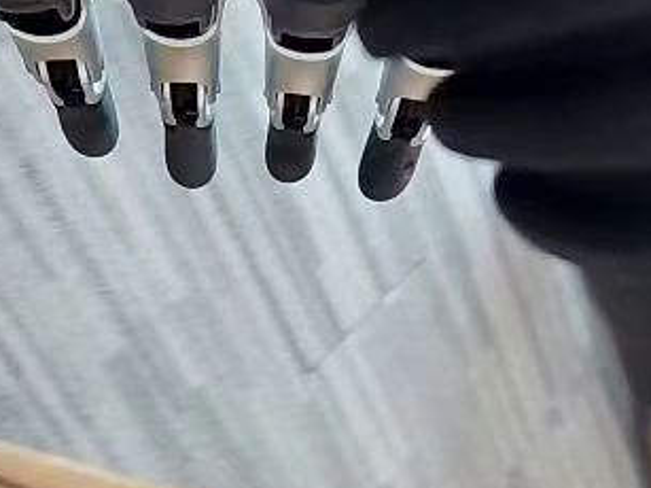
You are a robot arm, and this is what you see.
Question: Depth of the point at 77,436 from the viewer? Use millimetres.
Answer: 646 mm from the camera.

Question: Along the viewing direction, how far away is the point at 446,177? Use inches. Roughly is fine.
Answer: Roughly 40 in from the viewpoint.

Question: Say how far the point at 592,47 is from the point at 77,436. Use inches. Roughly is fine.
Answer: It comes to 27 in.

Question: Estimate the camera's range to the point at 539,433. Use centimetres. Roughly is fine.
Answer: Roughly 109 cm from the viewpoint.

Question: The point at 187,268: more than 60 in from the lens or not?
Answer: No.

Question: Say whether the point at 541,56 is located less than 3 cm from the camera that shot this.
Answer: No.

